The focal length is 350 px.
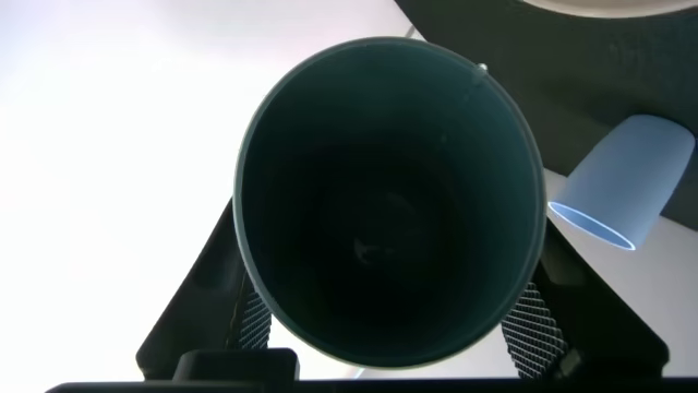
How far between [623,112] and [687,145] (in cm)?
5.6

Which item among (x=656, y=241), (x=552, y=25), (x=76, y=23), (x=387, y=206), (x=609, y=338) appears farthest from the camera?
(x=656, y=241)

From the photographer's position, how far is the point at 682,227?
49.0cm

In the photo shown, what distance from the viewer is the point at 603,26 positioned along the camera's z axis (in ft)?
0.818

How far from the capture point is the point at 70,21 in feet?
1.384

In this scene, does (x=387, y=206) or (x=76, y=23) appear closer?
(x=387, y=206)

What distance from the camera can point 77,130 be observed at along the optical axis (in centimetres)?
46.5

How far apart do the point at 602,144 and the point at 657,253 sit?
0.316 meters

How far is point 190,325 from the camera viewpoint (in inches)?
2.95

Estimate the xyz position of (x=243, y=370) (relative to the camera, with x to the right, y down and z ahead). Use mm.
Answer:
(-18, 32, 64)

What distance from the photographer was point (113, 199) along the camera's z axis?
500 millimetres

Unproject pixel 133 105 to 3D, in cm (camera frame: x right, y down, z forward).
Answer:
(-27.8, -12.0, 46.6)

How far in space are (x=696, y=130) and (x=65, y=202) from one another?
0.723 meters

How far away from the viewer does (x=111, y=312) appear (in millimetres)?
551

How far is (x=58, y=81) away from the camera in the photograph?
443 millimetres

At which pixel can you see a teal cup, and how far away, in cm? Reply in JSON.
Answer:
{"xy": [389, 202], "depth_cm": 14.4}

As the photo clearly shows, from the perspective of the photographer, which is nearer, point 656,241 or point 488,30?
point 488,30

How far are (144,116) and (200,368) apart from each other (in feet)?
1.621
